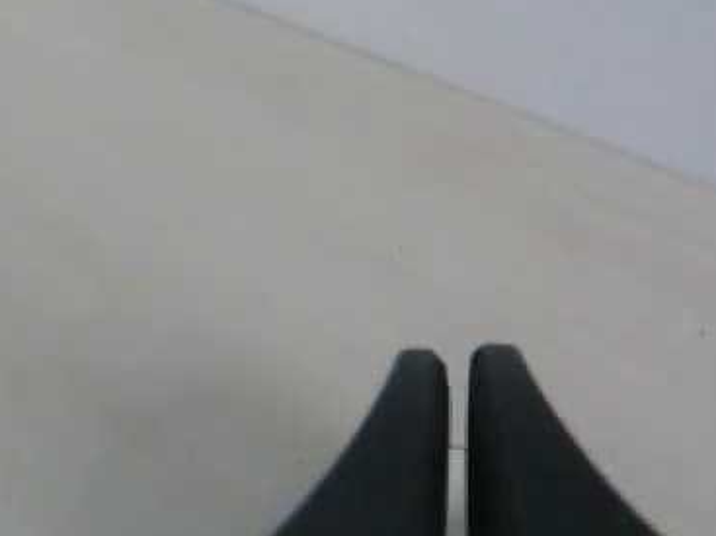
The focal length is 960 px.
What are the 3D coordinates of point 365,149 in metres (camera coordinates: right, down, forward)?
(0.006, -0.098, 0.794)

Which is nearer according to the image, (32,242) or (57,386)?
(57,386)

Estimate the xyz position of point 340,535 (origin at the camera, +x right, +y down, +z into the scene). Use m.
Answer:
(-0.001, 0.021, 0.080)

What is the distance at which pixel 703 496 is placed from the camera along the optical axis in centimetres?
54.2

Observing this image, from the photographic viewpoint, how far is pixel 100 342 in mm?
678

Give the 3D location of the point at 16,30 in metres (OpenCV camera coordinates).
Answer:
(-0.339, -0.240, 0.989)

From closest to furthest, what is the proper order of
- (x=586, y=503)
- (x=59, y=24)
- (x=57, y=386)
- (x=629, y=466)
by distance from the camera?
(x=586, y=503) → (x=629, y=466) → (x=57, y=386) → (x=59, y=24)

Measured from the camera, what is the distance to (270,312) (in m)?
0.68

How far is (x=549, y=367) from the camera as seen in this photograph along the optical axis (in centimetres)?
61.7

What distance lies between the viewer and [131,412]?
0.64 m

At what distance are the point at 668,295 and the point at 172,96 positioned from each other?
18.75 inches

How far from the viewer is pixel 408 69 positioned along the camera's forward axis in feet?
2.76

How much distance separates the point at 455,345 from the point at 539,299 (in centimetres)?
6.9

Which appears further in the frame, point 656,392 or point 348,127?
point 348,127

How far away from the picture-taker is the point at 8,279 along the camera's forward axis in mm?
733

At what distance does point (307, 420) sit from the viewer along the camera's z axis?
613mm

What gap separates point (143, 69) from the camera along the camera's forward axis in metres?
0.91

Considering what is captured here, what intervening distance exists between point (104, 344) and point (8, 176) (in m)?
0.22

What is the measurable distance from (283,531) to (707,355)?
1.890 feet

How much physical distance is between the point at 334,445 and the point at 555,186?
27.3cm

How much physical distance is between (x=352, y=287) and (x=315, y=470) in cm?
14.5

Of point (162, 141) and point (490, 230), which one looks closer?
point (490, 230)

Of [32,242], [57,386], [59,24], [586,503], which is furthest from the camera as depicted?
[59,24]
